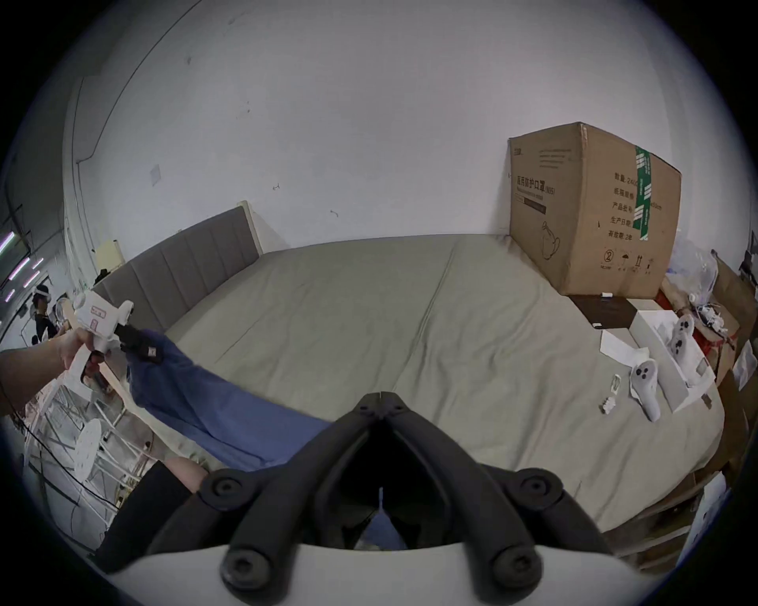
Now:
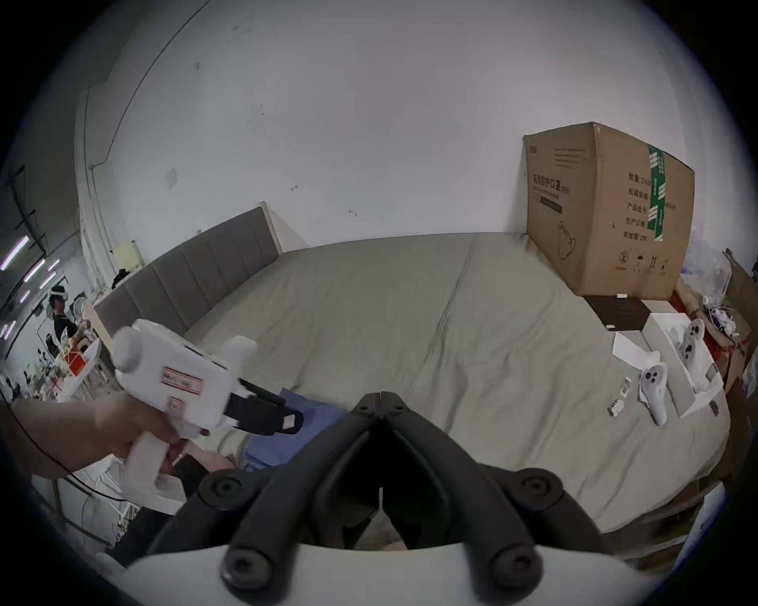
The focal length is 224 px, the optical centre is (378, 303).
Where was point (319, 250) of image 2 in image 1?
[300, 251]
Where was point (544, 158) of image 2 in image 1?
[529, 160]
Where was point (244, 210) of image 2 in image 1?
[225, 209]
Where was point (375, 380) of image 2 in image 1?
[354, 383]
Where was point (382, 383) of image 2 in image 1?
[362, 385]
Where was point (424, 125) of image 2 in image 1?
[409, 126]
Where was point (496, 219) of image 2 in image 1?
[479, 220]
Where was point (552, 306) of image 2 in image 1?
[537, 305]
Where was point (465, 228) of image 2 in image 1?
[447, 229]
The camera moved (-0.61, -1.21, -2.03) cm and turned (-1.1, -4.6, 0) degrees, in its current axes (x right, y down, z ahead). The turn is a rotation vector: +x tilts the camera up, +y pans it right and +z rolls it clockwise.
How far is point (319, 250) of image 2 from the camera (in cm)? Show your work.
In image 1: (300, 251)
Lens distortion: small
Corrected for the turn = (300, 251) rotated by (1.1, 4.6, 0) degrees = (319, 248)
Shift in y = 248 − 250 = -2 px, too small to triangulate
Depth by eye ≈ 125.3 cm
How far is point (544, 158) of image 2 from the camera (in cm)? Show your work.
In image 1: (529, 160)
Lens distortion: too large to triangulate
Depth by eye ≈ 58.2 cm
